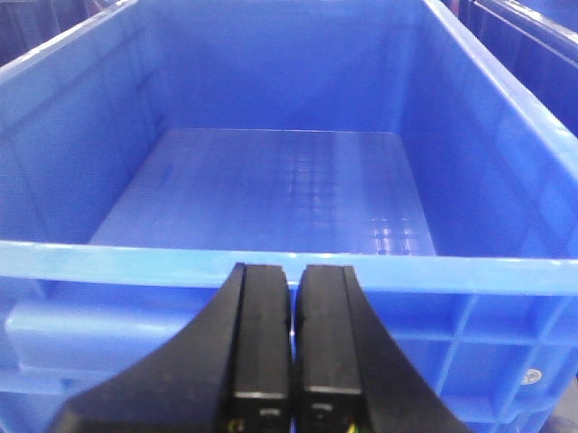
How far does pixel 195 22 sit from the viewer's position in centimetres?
48.9

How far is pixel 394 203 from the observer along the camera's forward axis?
16.69 inches

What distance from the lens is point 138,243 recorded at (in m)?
0.384

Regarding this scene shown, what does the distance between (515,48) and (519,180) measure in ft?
0.735

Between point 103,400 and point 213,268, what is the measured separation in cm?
7.1

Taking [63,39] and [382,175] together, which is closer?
[63,39]

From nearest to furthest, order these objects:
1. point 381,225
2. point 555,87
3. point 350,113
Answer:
point 555,87, point 381,225, point 350,113

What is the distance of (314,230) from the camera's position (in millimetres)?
396

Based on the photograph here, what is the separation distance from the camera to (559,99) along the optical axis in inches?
13.01

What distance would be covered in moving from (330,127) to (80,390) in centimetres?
41.9

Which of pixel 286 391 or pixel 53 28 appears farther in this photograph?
pixel 53 28

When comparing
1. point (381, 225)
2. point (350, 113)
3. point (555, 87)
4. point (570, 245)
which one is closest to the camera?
point (570, 245)

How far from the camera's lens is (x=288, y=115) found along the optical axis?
54.1 cm

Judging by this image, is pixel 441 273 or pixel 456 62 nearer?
pixel 441 273

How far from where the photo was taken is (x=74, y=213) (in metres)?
0.356

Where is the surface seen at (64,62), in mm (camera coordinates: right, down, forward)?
(-158, -99, 332)

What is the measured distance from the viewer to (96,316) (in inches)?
5.73

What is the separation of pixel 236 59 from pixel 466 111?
0.933 feet

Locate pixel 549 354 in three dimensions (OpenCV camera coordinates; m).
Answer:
(0.097, 0.057, 0.160)

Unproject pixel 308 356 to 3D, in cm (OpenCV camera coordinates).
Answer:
(0.6, 3.0, 8.3)

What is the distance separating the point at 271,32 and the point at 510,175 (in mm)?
330

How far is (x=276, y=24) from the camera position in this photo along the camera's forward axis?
48.8 centimetres

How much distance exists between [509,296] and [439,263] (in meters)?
0.026
